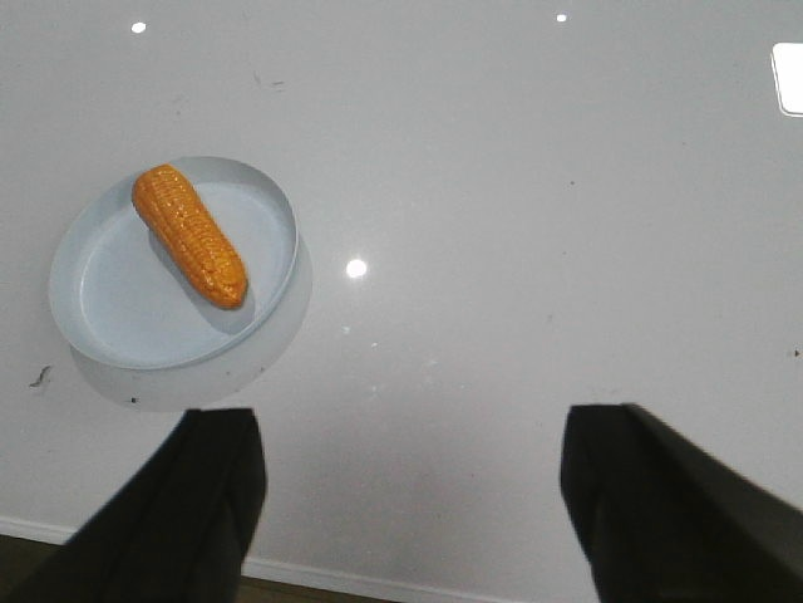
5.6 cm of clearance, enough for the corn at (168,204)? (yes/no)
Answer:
Yes
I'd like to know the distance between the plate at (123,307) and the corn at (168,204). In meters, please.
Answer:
0.084 m
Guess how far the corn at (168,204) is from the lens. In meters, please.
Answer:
0.448 m
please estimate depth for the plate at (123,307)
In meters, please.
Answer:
0.459 m
